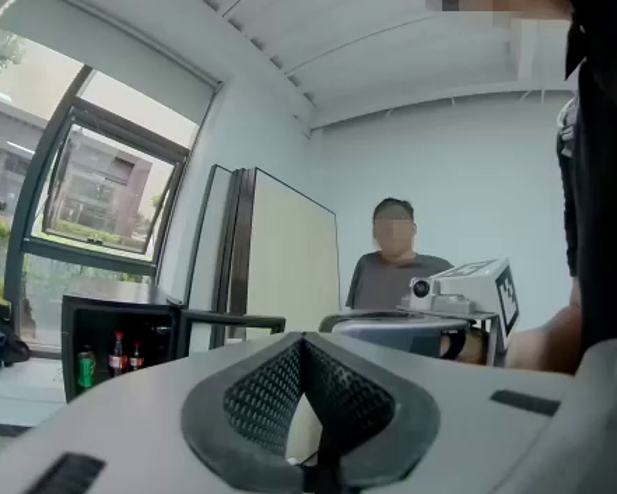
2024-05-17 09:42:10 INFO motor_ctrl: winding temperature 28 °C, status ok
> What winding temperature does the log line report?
28 °C
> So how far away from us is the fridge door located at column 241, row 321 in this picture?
28.6 inches
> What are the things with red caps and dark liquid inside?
Soda bottles
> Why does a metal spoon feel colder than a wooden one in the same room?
Metal conducts heat away from your hand faster than wood does.
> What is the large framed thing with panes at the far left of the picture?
It is a window with one pane tilted open.
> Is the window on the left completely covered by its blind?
No, it isn't.
